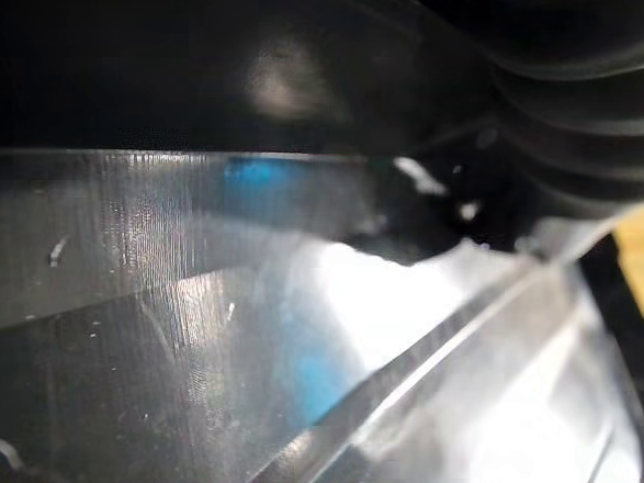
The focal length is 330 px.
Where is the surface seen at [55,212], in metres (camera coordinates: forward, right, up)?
(0.067, -0.051, 0.005)

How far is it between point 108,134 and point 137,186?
0.45 inches

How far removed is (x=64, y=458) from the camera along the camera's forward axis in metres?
0.084

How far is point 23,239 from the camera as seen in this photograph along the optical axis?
0.203 ft

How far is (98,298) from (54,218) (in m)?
0.017

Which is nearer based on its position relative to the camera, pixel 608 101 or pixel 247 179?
pixel 608 101

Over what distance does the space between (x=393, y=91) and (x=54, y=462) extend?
0.121m

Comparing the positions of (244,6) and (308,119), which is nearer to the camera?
(244,6)

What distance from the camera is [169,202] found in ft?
0.261

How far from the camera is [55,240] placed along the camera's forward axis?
2.58 inches

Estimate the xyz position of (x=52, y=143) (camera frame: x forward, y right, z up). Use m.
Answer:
(0.067, -0.050, 0.018)

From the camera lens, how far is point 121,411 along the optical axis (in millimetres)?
66

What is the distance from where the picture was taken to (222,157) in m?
0.084

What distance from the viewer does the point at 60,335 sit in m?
0.060

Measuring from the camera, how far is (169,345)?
0.077 meters

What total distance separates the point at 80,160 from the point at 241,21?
0.143 feet

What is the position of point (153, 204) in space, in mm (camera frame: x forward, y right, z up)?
(78, -38, 8)

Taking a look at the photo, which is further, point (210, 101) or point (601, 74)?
point (210, 101)

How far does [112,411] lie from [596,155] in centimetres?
10.2

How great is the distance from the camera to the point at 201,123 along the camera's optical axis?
71 millimetres

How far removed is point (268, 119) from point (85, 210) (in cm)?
4.2
